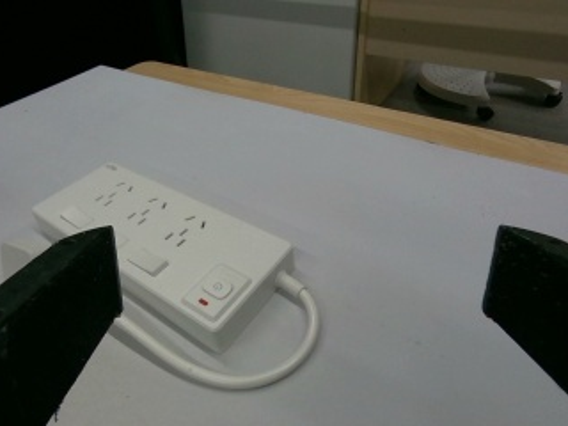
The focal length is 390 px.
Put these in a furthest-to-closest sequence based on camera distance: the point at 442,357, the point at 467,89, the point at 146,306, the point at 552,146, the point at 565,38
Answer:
the point at 467,89, the point at 565,38, the point at 552,146, the point at 146,306, the point at 442,357

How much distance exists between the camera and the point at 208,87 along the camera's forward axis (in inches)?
23.64

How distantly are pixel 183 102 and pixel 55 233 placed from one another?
0.277m

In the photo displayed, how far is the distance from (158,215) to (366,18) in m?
1.324

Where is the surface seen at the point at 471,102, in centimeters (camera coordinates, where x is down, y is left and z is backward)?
(-46.2, -77.8, -163.7)

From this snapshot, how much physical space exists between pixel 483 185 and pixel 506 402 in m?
0.201

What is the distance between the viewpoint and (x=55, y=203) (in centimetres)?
31.9

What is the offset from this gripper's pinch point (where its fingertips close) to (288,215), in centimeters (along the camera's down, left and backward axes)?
(-0.4, 0.0, -22.1)

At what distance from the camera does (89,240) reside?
8.1cm

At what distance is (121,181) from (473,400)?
1.005ft

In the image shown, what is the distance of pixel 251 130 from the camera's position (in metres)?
0.450

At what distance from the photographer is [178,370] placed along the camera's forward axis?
0.750 ft

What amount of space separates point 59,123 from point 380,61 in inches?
55.43

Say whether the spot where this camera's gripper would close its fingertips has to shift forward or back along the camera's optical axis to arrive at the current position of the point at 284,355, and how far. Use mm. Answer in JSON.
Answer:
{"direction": "forward", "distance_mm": 122}

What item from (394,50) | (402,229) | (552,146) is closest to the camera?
(402,229)

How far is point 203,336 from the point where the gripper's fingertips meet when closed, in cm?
14.8

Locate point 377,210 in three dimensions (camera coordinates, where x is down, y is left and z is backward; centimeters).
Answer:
(-0.2, -7.9, -33.5)

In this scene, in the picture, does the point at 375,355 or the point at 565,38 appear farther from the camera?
the point at 565,38

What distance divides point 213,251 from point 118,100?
0.375 m

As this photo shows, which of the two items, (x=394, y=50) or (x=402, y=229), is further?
(x=394, y=50)

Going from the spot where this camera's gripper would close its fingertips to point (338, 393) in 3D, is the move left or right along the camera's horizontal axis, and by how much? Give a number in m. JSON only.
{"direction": "right", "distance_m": 0.027}

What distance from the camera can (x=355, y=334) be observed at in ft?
0.803

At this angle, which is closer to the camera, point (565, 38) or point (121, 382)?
point (121, 382)

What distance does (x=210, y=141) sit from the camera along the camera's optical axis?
435 millimetres

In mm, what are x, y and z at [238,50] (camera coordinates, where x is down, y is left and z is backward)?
(-671, 188, -1582)

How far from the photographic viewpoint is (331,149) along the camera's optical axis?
0.411 metres

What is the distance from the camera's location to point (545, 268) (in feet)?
0.261
